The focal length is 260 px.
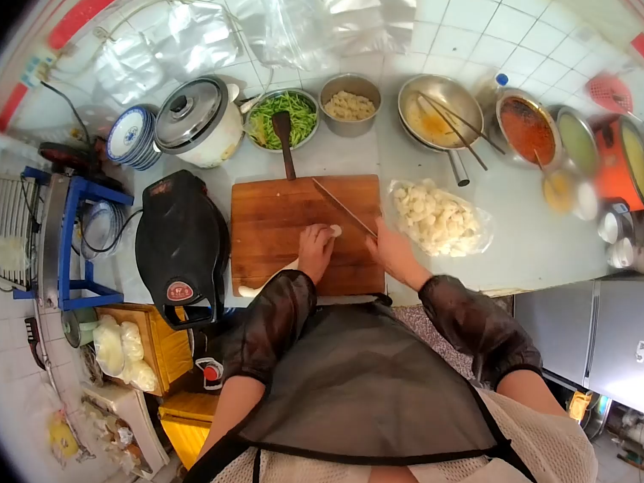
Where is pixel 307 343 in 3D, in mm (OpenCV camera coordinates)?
(-24, 150, 368)

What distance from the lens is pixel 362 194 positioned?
63.5 centimetres

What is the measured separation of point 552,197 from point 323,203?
0.73 metres

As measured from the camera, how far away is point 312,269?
0.56 metres

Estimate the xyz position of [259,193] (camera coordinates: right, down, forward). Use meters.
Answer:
(-0.162, -0.123, 0.659)

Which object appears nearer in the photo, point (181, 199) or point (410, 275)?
point (410, 275)

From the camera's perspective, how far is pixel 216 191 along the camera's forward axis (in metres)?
0.69

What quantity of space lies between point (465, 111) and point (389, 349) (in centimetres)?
63.0

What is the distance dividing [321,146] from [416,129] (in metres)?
0.26

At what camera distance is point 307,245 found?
1.851 feet

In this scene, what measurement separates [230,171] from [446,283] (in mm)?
616

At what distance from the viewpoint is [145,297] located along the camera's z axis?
694 millimetres

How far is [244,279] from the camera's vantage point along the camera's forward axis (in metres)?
0.65

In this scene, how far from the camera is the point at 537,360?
0.24m

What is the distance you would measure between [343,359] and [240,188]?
51.4 cm

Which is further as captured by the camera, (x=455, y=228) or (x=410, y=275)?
(x=455, y=228)

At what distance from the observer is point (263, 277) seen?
647 millimetres

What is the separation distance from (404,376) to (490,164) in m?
0.68

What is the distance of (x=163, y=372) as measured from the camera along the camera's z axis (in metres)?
0.75

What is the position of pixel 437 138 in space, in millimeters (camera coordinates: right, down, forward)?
(303, -281, 616)
